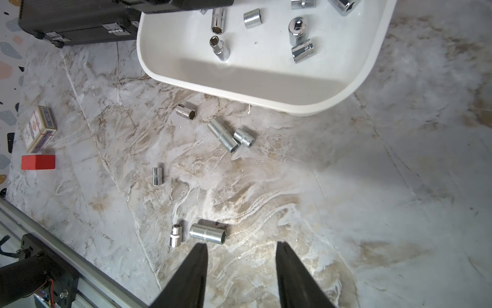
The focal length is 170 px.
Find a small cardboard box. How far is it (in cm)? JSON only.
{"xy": [38, 132], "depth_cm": 36.6}
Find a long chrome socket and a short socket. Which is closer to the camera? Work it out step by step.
Long chrome socket: pixel (216, 127), depth ≈ 22.3 cm
Short socket: pixel (298, 25), depth ≈ 18.7 cm
Comparison: 18.7 < 22.3
Answer: short socket
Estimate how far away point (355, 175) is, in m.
0.180
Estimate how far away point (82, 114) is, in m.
0.347
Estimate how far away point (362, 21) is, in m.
0.176
